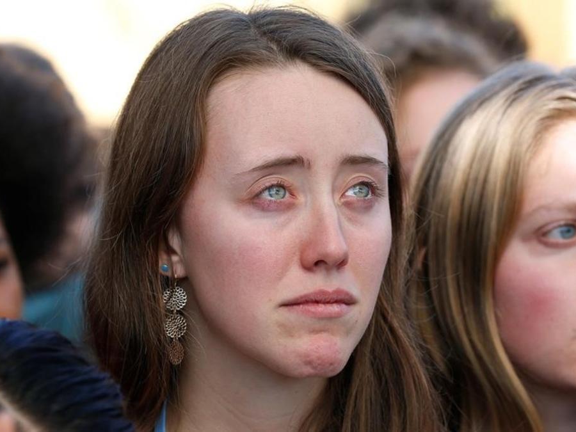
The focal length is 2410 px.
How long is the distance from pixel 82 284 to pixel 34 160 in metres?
2.50

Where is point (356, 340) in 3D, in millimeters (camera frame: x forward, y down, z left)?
(4932, 254, -141)

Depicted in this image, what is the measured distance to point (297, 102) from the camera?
4.91 metres

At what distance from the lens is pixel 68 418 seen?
362cm

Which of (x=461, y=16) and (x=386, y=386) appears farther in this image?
(x=461, y=16)

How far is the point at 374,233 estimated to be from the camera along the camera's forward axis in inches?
196

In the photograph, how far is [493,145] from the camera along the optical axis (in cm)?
616

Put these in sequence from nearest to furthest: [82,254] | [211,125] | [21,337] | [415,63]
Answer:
[21,337]
[211,125]
[82,254]
[415,63]

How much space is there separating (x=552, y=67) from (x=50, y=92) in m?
2.30

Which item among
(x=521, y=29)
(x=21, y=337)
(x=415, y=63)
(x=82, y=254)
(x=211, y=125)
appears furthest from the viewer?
(x=521, y=29)

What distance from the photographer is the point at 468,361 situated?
6.02 meters

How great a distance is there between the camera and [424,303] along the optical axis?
6234 millimetres

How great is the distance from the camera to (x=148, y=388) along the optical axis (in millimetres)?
5227

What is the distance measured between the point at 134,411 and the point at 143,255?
37 centimetres

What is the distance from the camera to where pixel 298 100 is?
492 centimetres

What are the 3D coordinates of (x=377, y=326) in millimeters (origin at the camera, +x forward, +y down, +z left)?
(5467, 251, -203)

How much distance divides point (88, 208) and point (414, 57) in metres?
1.36

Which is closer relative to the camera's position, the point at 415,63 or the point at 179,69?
the point at 179,69

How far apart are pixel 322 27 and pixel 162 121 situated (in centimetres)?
50

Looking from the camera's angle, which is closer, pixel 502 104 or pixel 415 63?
pixel 502 104

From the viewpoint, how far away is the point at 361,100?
513 cm

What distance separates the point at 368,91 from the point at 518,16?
426 inches

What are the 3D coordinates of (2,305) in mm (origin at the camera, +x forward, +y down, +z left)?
(7312, 272, 864)
